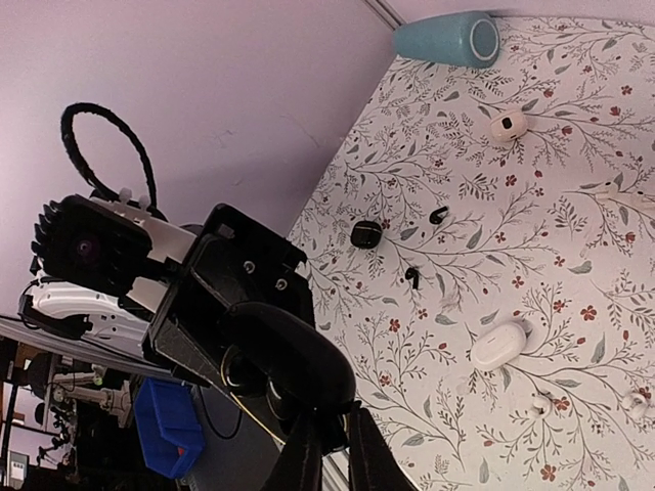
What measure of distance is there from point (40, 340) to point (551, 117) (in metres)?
1.033

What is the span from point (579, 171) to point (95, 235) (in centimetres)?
45.8

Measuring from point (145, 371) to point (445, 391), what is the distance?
0.708m

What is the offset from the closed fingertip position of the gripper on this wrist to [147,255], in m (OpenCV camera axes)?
(-0.092, -0.047, 0.066)

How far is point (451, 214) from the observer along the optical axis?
0.459 m

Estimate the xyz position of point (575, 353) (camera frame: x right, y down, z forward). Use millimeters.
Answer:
(250, 111, 281)

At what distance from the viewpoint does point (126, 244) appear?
139 millimetres

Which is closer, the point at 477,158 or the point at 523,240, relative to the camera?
the point at 523,240

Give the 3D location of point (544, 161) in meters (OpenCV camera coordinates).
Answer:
(0.273, -0.104, 0.375)

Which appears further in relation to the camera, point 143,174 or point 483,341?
point 143,174

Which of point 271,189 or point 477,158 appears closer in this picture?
point 477,158

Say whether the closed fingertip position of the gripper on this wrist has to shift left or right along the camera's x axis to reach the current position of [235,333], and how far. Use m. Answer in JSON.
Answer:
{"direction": "left", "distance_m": 0.031}

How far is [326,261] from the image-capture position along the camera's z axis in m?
0.619

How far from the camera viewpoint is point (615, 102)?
31.3 centimetres

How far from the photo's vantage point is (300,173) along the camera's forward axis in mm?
770

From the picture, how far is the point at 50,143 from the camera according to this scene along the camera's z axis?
1.573 feet

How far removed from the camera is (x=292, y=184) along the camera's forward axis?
30.40 inches

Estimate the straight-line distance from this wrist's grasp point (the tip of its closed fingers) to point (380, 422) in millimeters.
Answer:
380

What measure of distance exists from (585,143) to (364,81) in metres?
0.544

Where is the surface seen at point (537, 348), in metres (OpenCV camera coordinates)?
(0.222, 0.111, 0.314)

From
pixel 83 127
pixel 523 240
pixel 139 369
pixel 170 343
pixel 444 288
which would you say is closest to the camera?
pixel 170 343

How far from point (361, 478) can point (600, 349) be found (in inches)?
13.22

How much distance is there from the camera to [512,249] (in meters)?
0.377

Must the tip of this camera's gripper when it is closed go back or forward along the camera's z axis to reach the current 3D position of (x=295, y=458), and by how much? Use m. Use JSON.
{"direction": "back", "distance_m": 0.027}

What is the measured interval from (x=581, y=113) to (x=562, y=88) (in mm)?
55

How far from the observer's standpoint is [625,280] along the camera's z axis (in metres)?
0.264

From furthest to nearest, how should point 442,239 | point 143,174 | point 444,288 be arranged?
1. point 143,174
2. point 442,239
3. point 444,288
